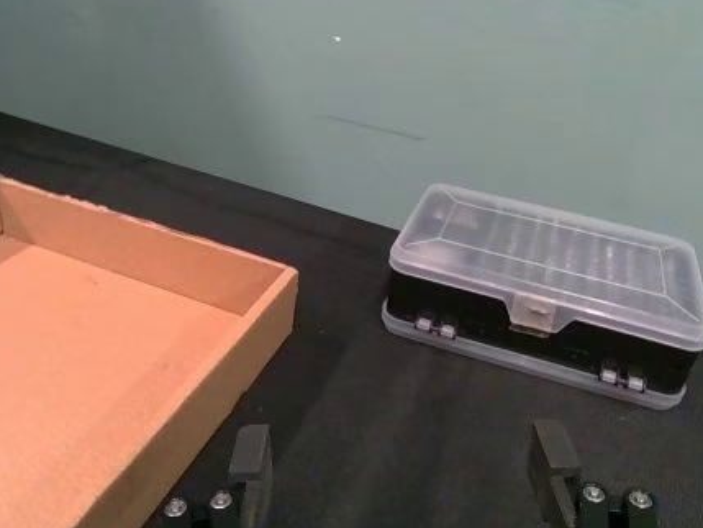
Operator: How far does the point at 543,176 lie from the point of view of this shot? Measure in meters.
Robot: About 0.662 m from the camera.
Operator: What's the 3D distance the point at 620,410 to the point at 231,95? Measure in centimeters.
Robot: ~60.0 cm
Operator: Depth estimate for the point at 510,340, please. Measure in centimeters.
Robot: Roughly 32.9 cm from the viewpoint.
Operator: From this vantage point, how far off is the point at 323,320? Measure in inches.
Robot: The camera is 14.0 in from the point at 323,320.
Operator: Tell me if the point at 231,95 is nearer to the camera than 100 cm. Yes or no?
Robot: yes
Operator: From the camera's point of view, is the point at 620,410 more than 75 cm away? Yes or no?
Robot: no
